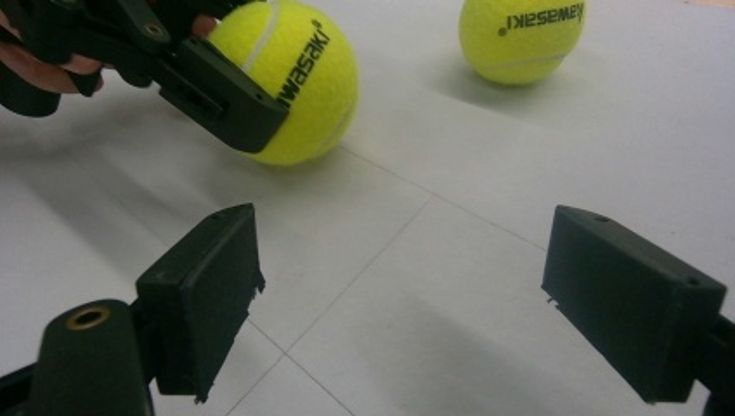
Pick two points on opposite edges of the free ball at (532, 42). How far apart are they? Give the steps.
Real span: about 6.0 cm
Edge pixels: (460, 42), (576, 42)
Span in the image = 576 - 460 = 116 px
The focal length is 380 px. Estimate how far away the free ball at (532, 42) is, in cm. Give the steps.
Distance from the camera = focal length * real span / span in the image = 380 * 6.0 / 116 = 19.7 cm
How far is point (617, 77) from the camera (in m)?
0.234
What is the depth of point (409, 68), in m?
0.250
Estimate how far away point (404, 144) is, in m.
0.198
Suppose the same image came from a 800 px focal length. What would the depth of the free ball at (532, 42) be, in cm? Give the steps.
Distance from the camera = focal length * real span / span in the image = 800 * 6.0 / 116 = 41.4 cm
